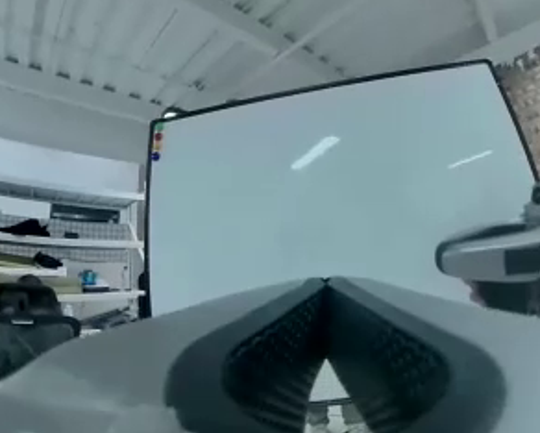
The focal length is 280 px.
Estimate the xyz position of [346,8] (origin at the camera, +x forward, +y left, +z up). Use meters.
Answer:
(1.492, -0.497, 1.393)

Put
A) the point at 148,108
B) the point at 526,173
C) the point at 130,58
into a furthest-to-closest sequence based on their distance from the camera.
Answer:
1. the point at 148,108
2. the point at 130,58
3. the point at 526,173

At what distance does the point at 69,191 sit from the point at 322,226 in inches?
87.51

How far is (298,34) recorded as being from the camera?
1870 millimetres

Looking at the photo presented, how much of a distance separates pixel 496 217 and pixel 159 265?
3.093 ft

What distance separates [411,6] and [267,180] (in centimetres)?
196.3

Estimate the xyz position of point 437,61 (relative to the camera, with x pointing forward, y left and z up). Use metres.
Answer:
(2.258, -1.733, 1.531)

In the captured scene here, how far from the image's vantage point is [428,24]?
5.674ft

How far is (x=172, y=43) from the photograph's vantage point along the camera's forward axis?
1871 millimetres

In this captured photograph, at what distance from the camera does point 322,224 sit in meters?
0.733

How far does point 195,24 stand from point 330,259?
190.4 cm

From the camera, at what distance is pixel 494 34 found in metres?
1.588

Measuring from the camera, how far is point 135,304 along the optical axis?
2.642 m

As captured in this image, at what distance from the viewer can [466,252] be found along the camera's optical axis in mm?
200

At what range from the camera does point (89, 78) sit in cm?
218.4

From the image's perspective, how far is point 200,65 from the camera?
2.177 meters

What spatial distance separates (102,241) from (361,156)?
7.243ft

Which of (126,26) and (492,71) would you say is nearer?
(492,71)

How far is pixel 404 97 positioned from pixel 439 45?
7.053 ft

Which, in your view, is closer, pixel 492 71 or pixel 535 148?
pixel 492 71

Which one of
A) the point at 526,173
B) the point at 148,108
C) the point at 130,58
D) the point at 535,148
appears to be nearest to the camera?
the point at 526,173

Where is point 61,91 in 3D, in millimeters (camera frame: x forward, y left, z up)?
(2127, 1932, 988)

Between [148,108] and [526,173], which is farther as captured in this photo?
[148,108]
